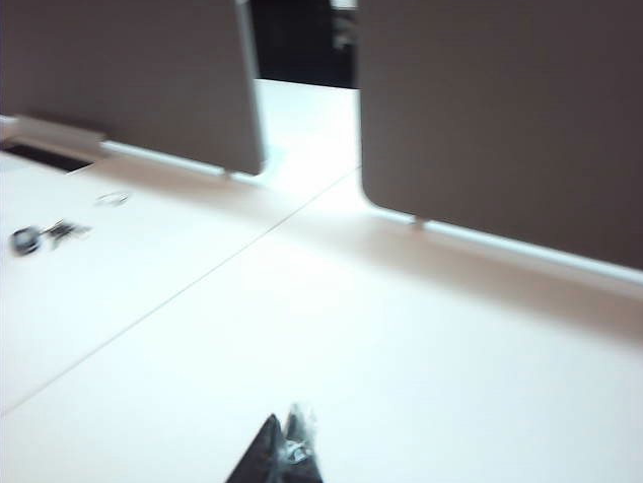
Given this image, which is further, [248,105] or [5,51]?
[5,51]

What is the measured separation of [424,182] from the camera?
0.659 metres

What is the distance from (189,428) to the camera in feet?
1.401

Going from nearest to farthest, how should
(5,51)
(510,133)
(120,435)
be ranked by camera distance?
(120,435) < (510,133) < (5,51)

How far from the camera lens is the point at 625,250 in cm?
55.7

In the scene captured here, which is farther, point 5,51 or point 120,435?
point 5,51

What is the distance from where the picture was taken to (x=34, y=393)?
0.471 meters

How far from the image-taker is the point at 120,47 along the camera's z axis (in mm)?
843

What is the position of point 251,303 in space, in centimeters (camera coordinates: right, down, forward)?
(-8.8, 7.8, 57.7)

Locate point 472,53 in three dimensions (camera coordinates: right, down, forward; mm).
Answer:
(177, -221, 541)

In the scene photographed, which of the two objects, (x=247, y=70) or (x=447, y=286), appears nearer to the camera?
(x=447, y=286)

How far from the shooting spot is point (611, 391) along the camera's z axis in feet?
1.444

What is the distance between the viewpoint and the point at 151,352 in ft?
1.682

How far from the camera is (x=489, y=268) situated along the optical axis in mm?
620

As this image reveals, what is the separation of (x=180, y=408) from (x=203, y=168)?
1.995 ft

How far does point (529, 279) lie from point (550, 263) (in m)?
0.054

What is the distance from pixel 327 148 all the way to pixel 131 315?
597 mm

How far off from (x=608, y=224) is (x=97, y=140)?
97.4 cm

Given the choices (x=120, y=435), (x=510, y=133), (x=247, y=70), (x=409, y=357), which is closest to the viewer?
(x=120, y=435)

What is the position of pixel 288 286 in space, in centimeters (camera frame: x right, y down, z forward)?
(-4.3, 5.9, 60.5)

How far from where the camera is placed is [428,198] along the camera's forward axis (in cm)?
66.8

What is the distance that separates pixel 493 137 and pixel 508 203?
92 millimetres

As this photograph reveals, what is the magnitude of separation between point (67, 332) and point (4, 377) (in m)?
0.077
